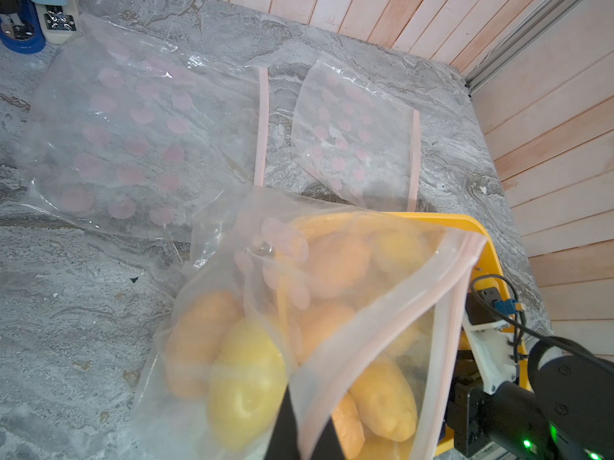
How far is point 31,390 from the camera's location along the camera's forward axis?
0.690 ft

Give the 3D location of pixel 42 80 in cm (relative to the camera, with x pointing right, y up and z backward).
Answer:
(-29.0, 15.4, -28.1)

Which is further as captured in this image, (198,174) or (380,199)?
(380,199)

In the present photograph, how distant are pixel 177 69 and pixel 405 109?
1.315 feet

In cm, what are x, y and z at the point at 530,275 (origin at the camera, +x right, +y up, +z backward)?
(45.2, -8.6, -52.5)

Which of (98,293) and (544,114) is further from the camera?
(544,114)

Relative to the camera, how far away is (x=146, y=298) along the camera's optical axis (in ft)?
0.85

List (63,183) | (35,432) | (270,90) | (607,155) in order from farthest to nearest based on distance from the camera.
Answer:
(607,155), (270,90), (63,183), (35,432)

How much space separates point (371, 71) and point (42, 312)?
1.900ft

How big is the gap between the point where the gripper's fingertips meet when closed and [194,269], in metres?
0.23

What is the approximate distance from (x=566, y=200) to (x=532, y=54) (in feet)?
1.01

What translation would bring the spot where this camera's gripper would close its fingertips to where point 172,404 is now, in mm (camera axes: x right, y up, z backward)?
(-127, -103, -146)

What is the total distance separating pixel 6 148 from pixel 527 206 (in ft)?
2.87

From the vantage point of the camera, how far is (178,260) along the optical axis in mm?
282

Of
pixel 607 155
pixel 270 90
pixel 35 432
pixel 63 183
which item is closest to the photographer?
pixel 35 432

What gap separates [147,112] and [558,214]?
773 millimetres

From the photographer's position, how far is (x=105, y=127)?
292mm

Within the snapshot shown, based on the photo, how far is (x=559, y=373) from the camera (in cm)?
19.2

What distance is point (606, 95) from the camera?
0.49 metres

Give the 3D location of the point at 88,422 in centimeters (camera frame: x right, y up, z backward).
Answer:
(-19.0, -15.7, -21.8)

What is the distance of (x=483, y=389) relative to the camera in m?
0.25

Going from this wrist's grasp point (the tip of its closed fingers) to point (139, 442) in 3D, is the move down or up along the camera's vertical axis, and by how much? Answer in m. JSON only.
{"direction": "down", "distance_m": 0.128}

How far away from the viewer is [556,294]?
1.835 feet

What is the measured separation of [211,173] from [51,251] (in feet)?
0.56

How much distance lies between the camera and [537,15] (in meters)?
0.55

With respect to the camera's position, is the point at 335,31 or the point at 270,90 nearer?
the point at 270,90

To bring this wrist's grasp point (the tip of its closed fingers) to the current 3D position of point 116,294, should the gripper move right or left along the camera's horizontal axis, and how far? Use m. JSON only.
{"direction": "left", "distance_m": 0.188}
